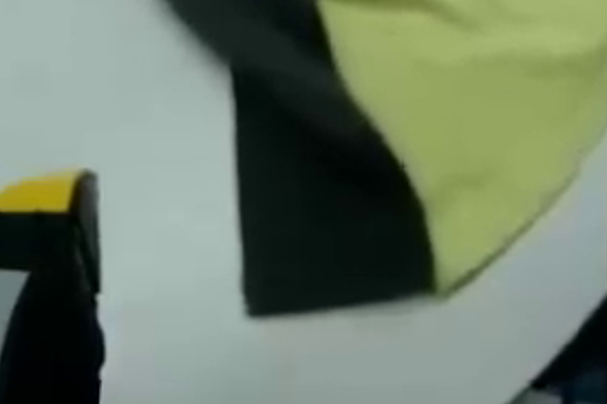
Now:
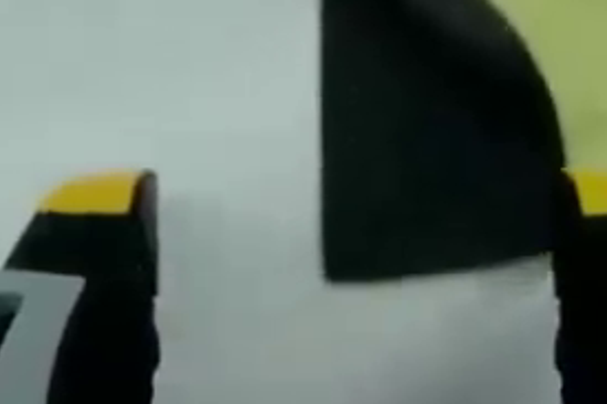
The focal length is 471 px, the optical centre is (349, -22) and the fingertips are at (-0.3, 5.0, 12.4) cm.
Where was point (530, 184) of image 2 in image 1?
[397, 242]
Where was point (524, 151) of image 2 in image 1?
[390, 217]
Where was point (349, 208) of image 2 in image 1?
[261, 268]
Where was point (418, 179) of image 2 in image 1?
[310, 244]
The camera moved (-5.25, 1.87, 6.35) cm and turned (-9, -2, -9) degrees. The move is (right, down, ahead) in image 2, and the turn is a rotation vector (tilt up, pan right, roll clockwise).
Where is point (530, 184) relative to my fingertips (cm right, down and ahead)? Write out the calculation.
Same point in image 1: (397, 242)
Lens distortion: too large to triangulate
Depth by eye ≈ 14.8 cm
Right of the camera ≈ 6.5 cm
Down from the camera ≈ 7.4 cm
Offset = (right, down, depth) - fingertips = (6.5, 7.4, 14.8) - (-0.3, 5.0, 12.4) = (6.8, 2.4, 2.4) cm
Is that point where the fingertips would close? no
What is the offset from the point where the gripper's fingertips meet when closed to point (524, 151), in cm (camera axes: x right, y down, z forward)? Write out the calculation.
Same point in image 1: (390, 217)
Lens distortion: too large to triangulate
Depth by eye ≈ 15.6 cm
Right of the camera ≈ 6.4 cm
Down from the camera ≈ 6.3 cm
Offset = (right, down, depth) - fingertips = (6.4, 6.3, 15.6) - (-0.3, 5.0, 12.4) = (6.7, 1.3, 3.2) cm
Is that point where the fingertips would close? no
